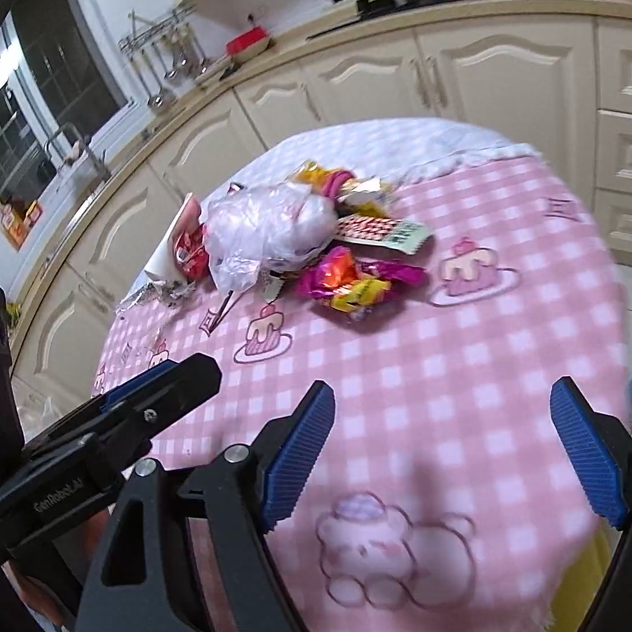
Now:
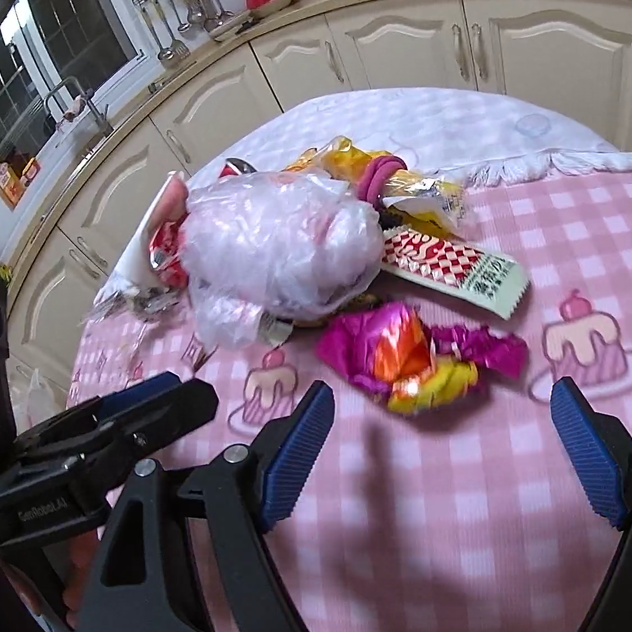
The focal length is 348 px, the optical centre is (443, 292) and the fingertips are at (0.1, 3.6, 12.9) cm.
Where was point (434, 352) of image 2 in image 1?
[359, 270]
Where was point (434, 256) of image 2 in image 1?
[369, 227]
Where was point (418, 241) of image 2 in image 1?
[359, 221]
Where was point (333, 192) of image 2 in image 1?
[303, 191]
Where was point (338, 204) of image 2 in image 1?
[306, 198]
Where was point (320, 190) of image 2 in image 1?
[294, 191]
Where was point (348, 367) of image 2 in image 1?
[311, 289]
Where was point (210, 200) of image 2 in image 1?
[224, 204]
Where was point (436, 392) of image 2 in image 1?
[360, 292]
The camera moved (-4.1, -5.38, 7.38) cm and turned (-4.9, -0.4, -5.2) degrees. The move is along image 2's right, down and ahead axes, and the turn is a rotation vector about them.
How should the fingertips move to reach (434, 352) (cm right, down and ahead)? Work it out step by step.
Match in image 1: (359, 270)
Lens distortion: small
Without the rotation = (359, 270) rotated by (4.9, 0.4, 5.2) degrees = (364, 232)
Parallax in y = 232 − 352 = -120 px
Pixels from centre = 232 − 292 = -60 px
Depth = (focal length × move down − pixels from centre × move ahead) / parallax = (348 × (-5.38) − (-60) × 7.38) / (-120) = (-1872.24 − (-442.8)) / (-120) = -1429.44 / (-120) = 11.9 cm
Right of the camera = (x − centre x) × depth / focal length = (434 − 443) × 11.9 / 348 = -0.3 cm
Down from the camera = (y − centre y) × depth / focal length = (352 − 292) × 11.9 / 348 = 2.1 cm
Offset = (right, down, depth) − fingertips = (-0.3, 2.1, 11.9) − (0.1, 3.6, 12.9) = (-0.4, -1.5, -1.0) cm
If I closed now, would that point be between the fingertips? maybe
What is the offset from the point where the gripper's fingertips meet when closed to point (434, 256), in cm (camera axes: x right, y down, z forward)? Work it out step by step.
Match in image 1: (369, 227)
Lens distortion: small
Without the rotation = (369, 227) rotated by (4.9, 0.4, 5.2) degrees = (378, 189)
Parallax in y = 189 − 256 = -67 px
Pixels from centre = 189 − 292 = -103 px
Depth = (focal length × move down − pixels from centre × move ahead) / parallax = (348 × (-5.38) − (-103) × 7.38) / (-67) = (-1872.24 − (-760.14)) / (-67) = -1112.1 / (-67) = 16.6 cm
Right of the camera = (x − centre x) × depth / focal length = (434 − 443) × 16.6 / 348 = -0.4 cm
Down from the camera = (y − centre y) × depth / focal length = (256 − 292) × 16.6 / 348 = -1.7 cm
Offset = (right, down, depth) − fingertips = (-0.4, -1.7, 16.6) − (0.1, 3.6, 12.9) = (-0.5, -5.3, 3.7) cm
If I closed now, would that point be between the fingertips? no
